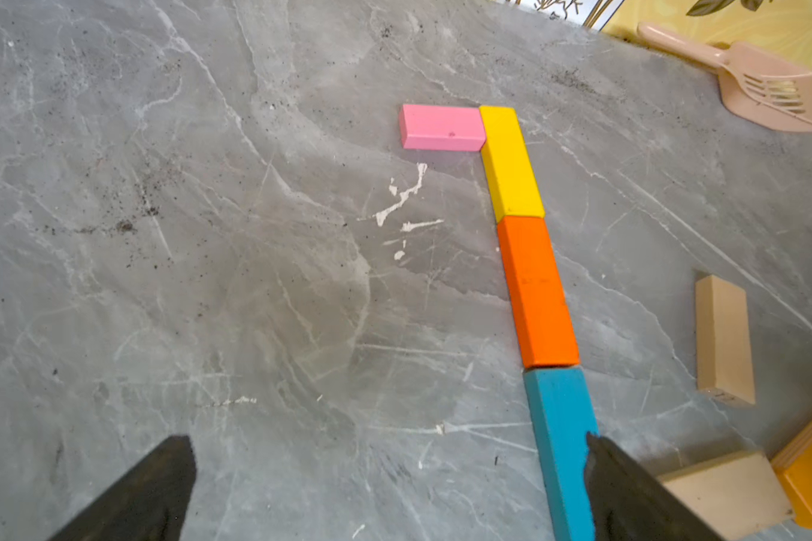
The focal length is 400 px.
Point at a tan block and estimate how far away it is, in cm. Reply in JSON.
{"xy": [723, 316], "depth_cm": 26.1}
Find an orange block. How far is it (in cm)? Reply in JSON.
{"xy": [547, 342], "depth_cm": 23.1}
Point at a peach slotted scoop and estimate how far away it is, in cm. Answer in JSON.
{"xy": [770, 90], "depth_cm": 38.8}
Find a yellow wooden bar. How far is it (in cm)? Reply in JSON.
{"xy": [511, 179], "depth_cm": 28.1}
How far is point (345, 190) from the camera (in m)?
0.27
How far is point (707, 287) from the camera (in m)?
0.27
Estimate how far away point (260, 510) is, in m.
0.18
